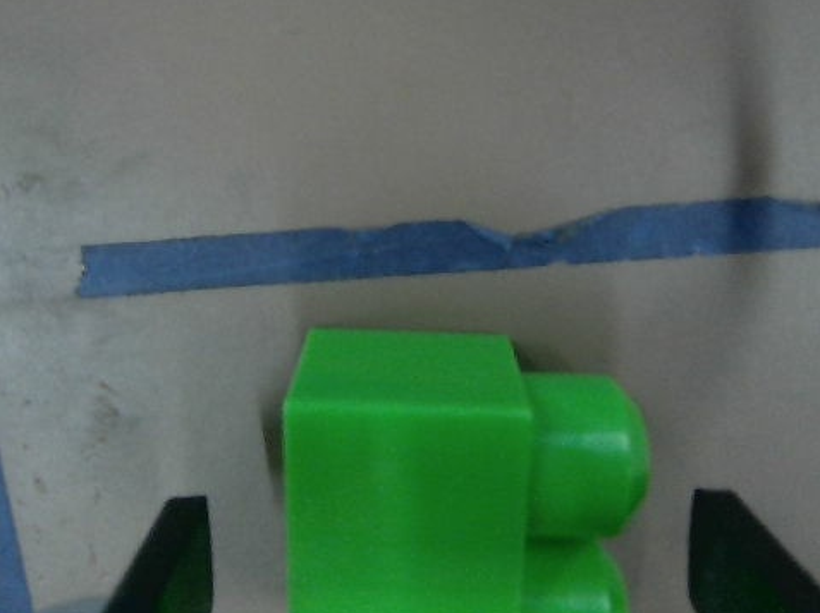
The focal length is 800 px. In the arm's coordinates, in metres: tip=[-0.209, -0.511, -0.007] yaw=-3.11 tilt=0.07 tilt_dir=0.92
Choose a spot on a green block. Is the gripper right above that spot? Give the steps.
Green block: pixel (435, 490)
Going straight down, the gripper lands at: (445, 512)
Error right in the image ≈ -0.002 m
Error up in the image ≈ 0.023 m
Image right, in the arm's axes = (cos(yaw), sin(yaw)) = (cos(-3.11), sin(-3.11)) = (-1.000, -0.032)
Image up, in the arm's axes = (-sin(yaw), cos(yaw)) = (0.032, -1.000)
Move = error right × image right + error up × image up = -0.002 × (-1.000, -0.032) + 0.023 × (0.032, -1.000) = (0.003, -0.023) m
New position = tip + move = (-0.209, -0.511) + (0.003, -0.023) = (-0.206, -0.534) m
Length of the move = √(0.003² + (-0.023)²) = 0.023 m
Lined up (within 0.02 m)? 0.023 ≥ 0.02, so no
